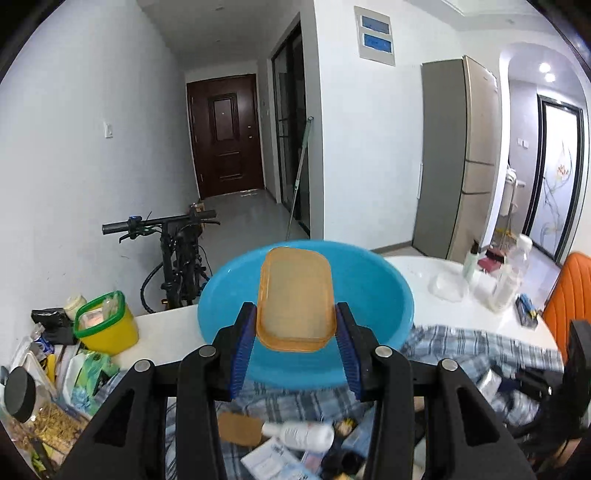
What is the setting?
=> It is the inside of a home, with a cluttered white table in front of a hallway.
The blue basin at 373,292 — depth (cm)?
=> Approximately 41 centimetres.
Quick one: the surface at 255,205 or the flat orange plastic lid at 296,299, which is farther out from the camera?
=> The surface at 255,205.
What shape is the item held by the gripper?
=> It is a flat rectangle with rounded corners.
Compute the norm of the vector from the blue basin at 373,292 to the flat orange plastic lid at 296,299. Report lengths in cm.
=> Approximately 34 centimetres.
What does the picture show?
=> A black gripper holds a flat orange-tan plastic piece in front of a blue basin on a cluttered table, with a fridge, a folded bike and a dark door in the room behind.
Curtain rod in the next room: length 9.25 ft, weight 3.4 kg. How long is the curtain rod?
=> 9.25 ft
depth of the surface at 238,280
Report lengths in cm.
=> Approximately 43 centimetres.
